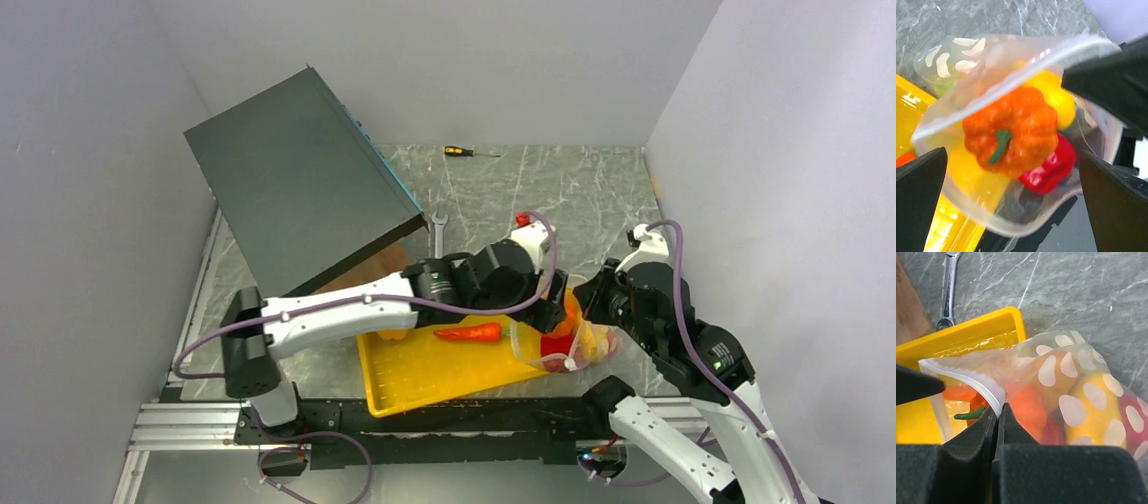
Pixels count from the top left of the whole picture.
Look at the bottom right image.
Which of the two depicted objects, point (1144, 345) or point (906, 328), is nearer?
point (1144, 345)

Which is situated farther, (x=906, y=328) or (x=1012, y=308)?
(x=906, y=328)

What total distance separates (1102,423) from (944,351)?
340 mm

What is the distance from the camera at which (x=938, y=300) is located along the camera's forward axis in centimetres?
48.6

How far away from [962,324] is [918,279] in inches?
9.03

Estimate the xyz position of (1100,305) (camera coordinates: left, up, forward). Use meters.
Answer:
(-0.130, 0.121, 0.385)

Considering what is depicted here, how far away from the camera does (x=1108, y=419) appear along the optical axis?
0.803ft

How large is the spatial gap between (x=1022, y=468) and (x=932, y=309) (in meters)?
0.525

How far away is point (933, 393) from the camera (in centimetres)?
21.1

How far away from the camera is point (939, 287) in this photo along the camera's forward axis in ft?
1.606

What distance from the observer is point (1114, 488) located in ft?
0.099

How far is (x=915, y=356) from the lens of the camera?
1.511 feet

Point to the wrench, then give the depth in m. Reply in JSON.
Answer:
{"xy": [949, 283], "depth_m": 0.481}

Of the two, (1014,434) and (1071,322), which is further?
(1071,322)

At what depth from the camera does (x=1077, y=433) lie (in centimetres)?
22.6

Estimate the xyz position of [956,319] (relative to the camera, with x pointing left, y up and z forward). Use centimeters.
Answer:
(13.8, 12.2, 46.8)

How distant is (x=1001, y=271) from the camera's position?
44.8 centimetres

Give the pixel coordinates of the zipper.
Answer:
(960, 377)
